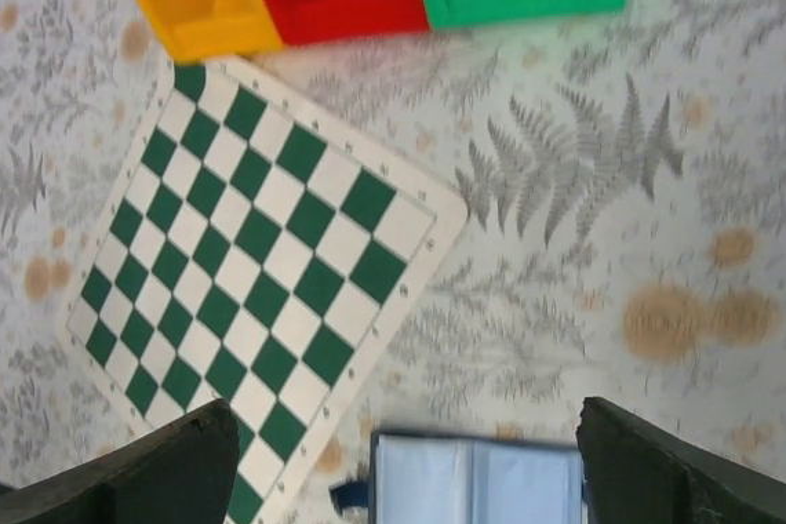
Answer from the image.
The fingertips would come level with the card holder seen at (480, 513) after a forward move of 7.6 cm.
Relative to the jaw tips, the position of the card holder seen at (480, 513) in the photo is lower.
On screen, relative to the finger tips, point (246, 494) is lower.
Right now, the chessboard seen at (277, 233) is 35.5 cm from the gripper tips.
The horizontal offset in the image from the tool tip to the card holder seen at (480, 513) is 4.5 cm right.
